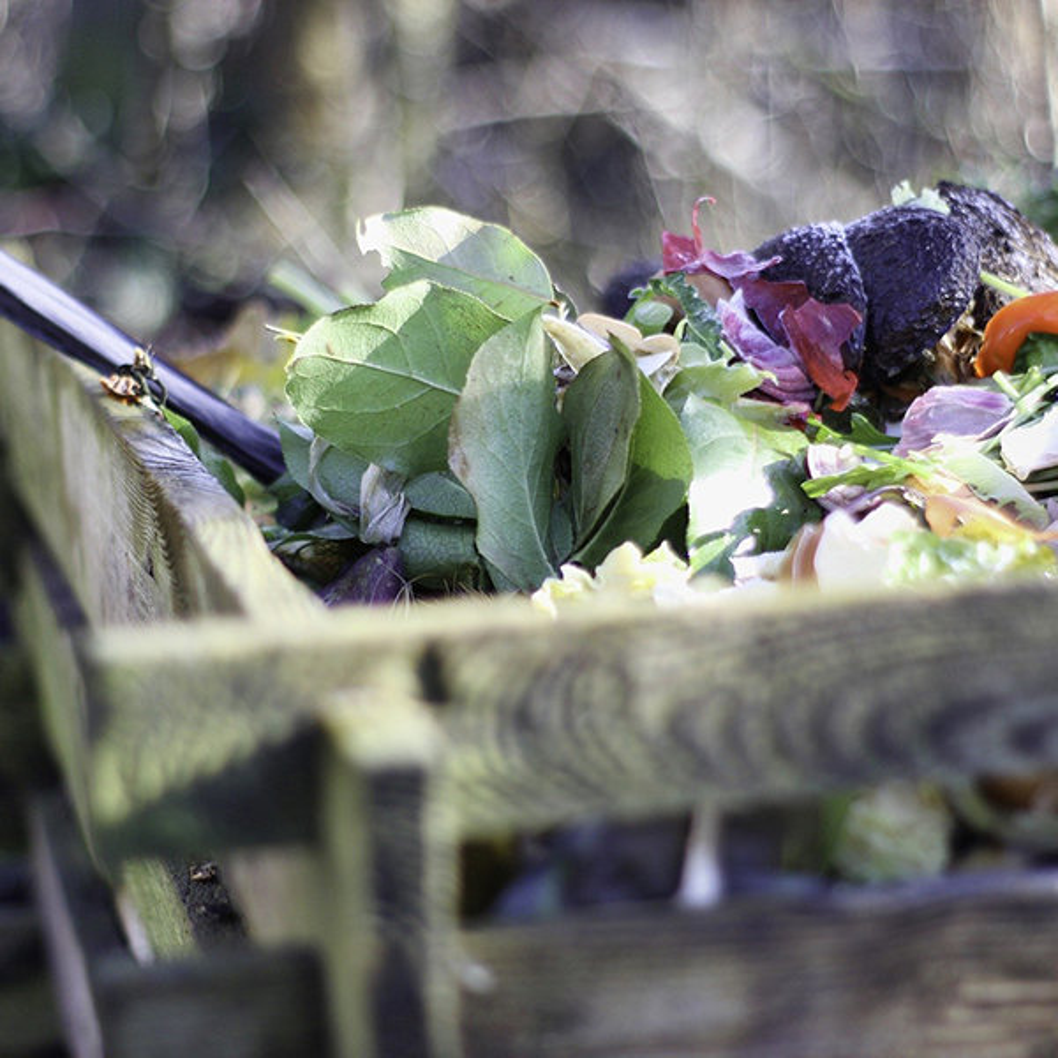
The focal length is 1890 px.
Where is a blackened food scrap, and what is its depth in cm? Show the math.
Location: (912, 283)
Edge pixels: (891, 379), (926, 208)
Apparent size = sqrt((926 - 891)^2 + (379 - 208)^2) = 175 px
Real size: about 6.9 cm
Depth = focal length * real size / apparent size = 1890 * 6.9 / 175 = 74.5 cm
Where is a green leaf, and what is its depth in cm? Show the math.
Location: (512, 450)
Edge pixels: (508, 327), (515, 588)
Apparent size = sqrt((515 - 508)^2 + (588 - 327)^2) = 261 px
Real size: about 9.3 cm
Depth = focal length * real size / apparent size = 1890 * 9.3 / 261 = 67.3 cm
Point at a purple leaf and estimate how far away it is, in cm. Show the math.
Location: (953, 417)
Edge pixels: (903, 429), (1011, 402)
Apparent size = sqrt((1011 - 903)^2 + (429 - 402)^2) = 111 px
Real size: about 4.1 cm
Depth = focal length * real size / apparent size = 1890 * 4.1 / 111 = 69.8 cm
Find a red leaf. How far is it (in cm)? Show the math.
Location: (824, 346)
Edge pixels: (808, 300), (845, 406)
Apparent size = sqrt((845 - 808)^2 + (406 - 300)^2) = 112 px
Real size: about 4.4 cm
Depth = focal length * real size / apparent size = 1890 * 4.4 / 112 = 74.2 cm
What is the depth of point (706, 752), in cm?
49.1
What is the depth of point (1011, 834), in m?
0.518
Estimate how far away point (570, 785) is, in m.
0.489
